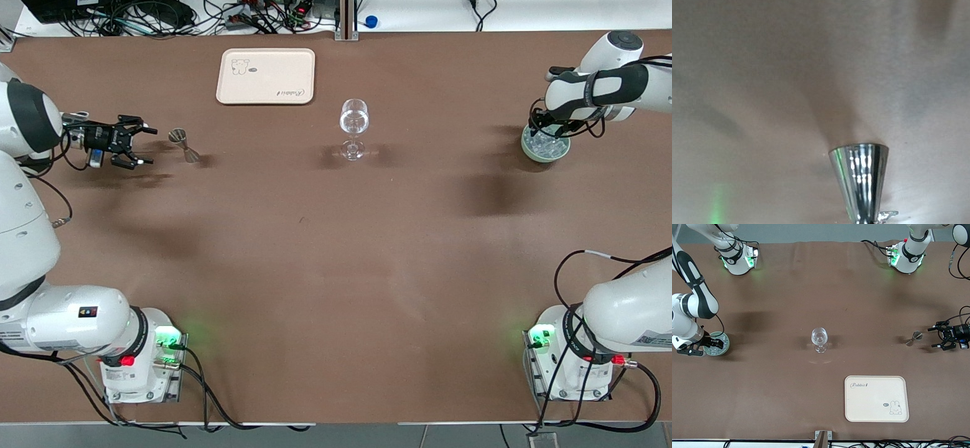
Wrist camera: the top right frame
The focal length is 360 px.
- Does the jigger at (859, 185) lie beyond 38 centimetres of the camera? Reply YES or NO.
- NO.
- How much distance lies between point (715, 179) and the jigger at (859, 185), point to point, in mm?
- Around 130 millimetres.
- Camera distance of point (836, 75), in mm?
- Around 134 millimetres.
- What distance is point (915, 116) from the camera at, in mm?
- Around 180 millimetres.
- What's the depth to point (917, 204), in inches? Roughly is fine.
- Around 22 inches.
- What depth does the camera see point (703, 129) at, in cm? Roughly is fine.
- Around 18 centimetres.
